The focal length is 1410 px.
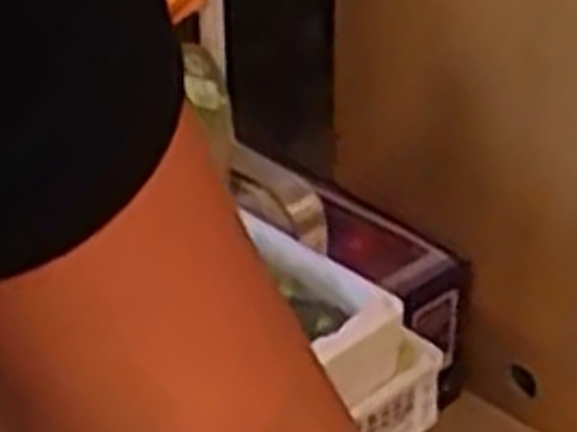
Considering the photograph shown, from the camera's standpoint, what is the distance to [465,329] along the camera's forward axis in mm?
1913

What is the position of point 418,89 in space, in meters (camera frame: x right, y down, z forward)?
(0.167, -0.163, 1.816)

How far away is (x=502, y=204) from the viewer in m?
1.780

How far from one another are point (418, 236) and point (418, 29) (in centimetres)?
30.1

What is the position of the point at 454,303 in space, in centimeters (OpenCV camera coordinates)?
(22.2, 11.7, 188.1)

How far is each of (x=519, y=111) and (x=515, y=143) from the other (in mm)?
48

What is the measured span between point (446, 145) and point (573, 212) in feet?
0.667

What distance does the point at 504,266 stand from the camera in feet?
5.991

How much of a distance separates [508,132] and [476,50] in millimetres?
109

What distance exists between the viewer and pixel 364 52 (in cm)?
188.1

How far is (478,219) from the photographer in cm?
182.9

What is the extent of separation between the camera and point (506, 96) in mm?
1707

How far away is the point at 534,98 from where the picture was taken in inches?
65.83

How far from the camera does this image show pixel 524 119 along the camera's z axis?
170.0cm

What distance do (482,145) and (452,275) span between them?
221mm

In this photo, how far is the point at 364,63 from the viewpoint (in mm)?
1895

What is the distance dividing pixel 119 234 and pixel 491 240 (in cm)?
155.0

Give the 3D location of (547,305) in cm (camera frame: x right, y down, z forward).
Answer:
(33.3, 11.5, 180.2)
